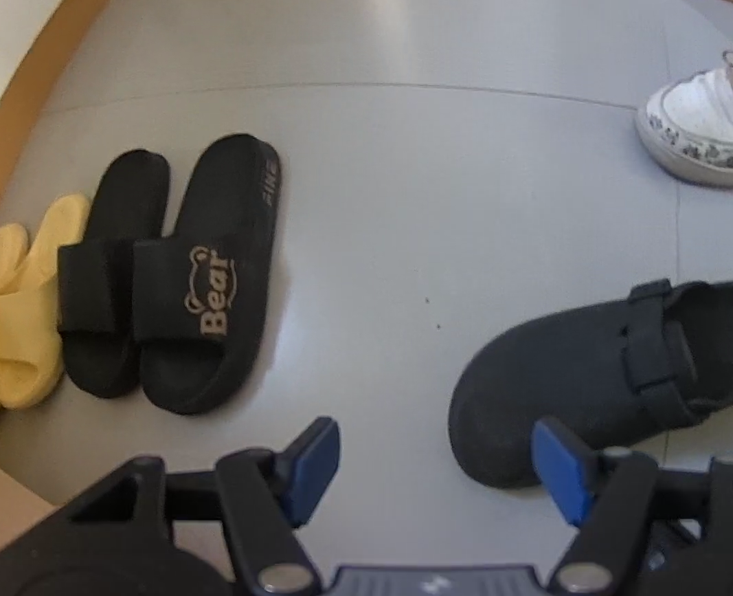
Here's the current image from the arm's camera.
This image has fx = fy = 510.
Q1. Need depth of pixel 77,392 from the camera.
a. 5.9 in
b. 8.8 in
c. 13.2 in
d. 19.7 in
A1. d

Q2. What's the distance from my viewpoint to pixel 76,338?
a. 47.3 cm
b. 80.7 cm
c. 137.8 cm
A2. a

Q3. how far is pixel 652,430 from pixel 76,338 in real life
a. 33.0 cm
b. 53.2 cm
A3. b

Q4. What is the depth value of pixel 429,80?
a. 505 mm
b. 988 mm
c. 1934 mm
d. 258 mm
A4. a

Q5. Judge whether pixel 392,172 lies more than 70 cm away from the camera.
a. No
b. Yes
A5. a

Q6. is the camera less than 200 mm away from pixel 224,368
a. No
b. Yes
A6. a

